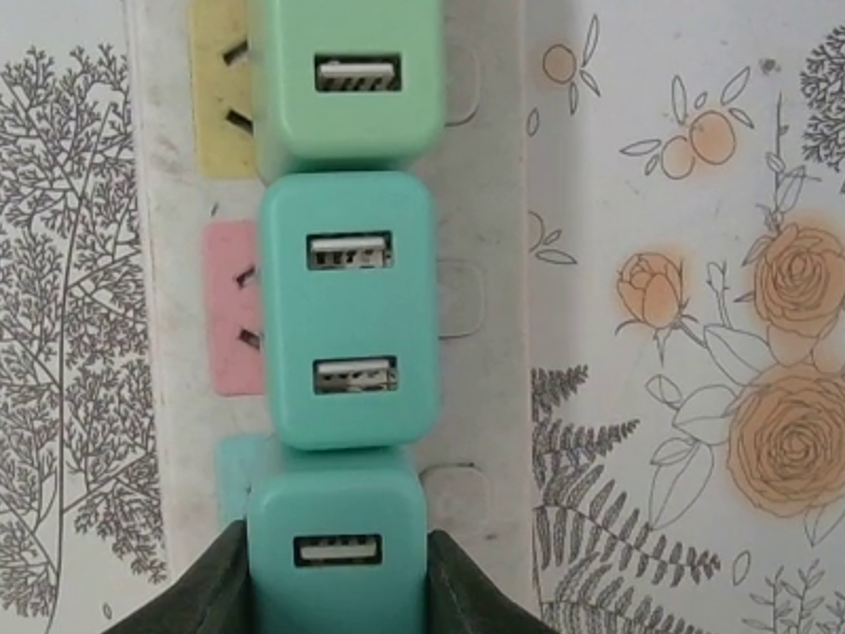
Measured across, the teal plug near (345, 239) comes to 25 millimeters.
